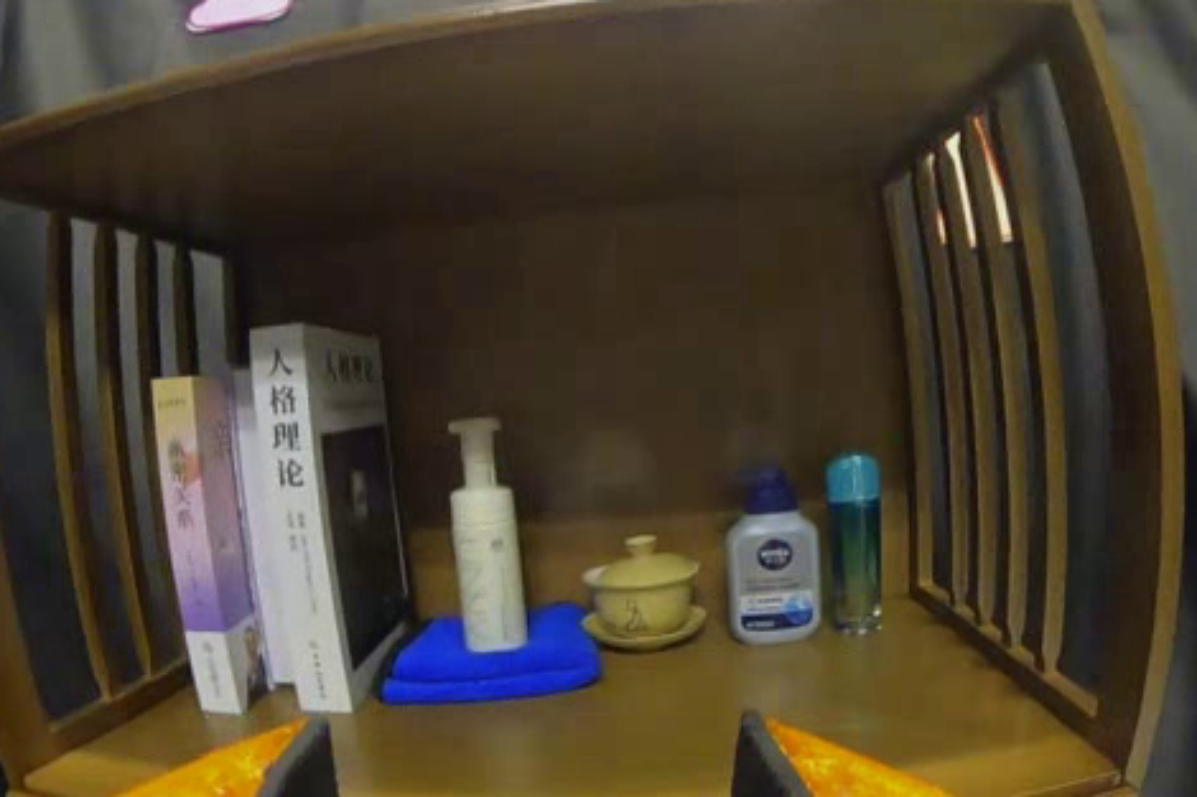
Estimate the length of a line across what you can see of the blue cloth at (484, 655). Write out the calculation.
Real size ≈ 12.9 cm
Opposite edges: (389, 667), (594, 643)
Size in pixels = √((594 - 389)² + (667 - 643)²) = 206 px
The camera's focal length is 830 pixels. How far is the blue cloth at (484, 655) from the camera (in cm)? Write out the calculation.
Distance from the camera = focal length · real size / size in pixels = 830 · 12.9 / 206 = 52.0 cm
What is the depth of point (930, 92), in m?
0.39
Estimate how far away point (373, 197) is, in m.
0.54
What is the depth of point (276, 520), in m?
0.46
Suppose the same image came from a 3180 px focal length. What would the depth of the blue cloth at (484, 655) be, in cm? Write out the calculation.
Distance from the camera = focal length · real size / size in pixels = 3180 · 12.9 / 206 = 199.1 cm
